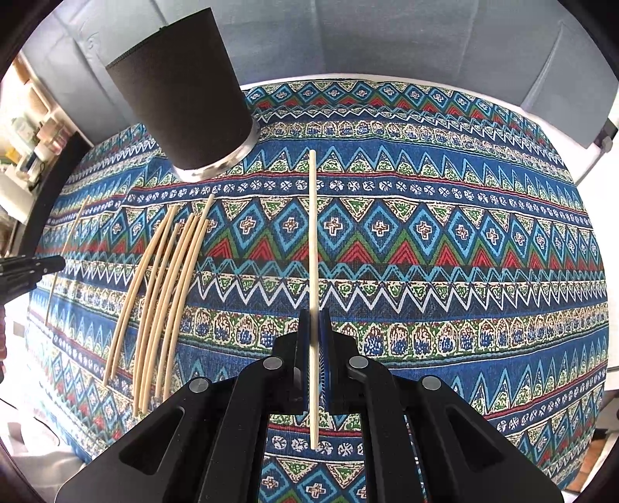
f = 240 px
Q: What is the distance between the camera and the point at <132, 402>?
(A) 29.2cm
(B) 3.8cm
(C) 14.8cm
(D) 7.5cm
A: (C) 14.8cm
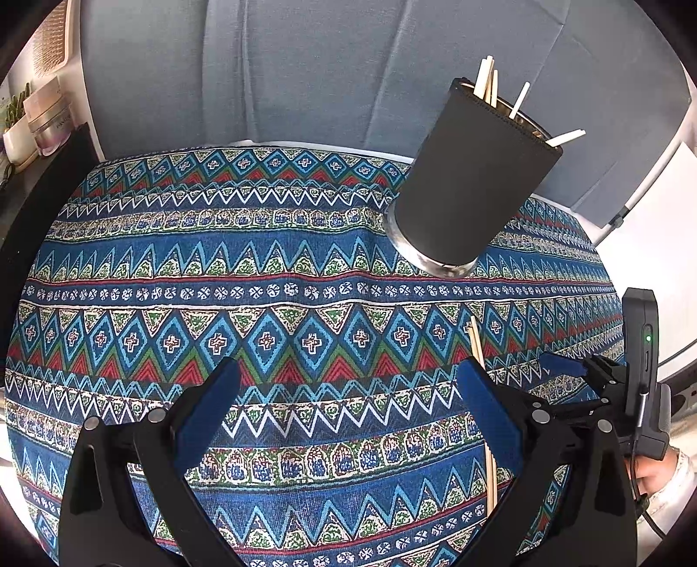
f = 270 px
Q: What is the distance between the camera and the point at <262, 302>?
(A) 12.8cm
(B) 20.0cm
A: (B) 20.0cm
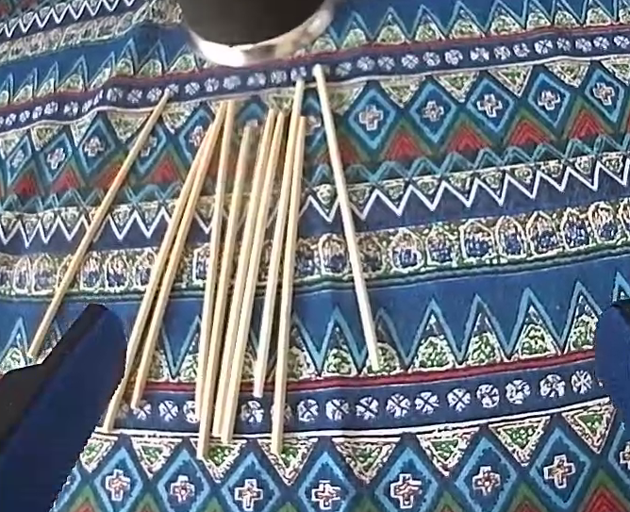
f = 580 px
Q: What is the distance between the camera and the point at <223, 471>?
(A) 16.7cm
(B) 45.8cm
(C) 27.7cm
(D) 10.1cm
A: (C) 27.7cm
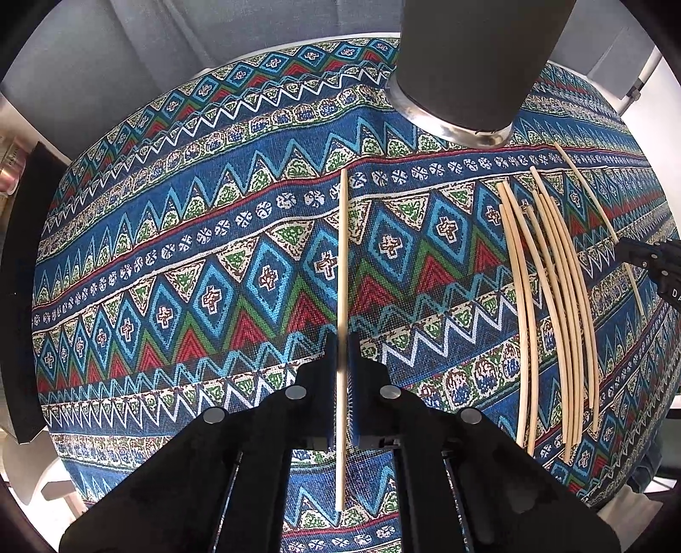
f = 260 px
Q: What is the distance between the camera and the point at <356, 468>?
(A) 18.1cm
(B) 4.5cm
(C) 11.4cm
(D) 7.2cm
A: (C) 11.4cm
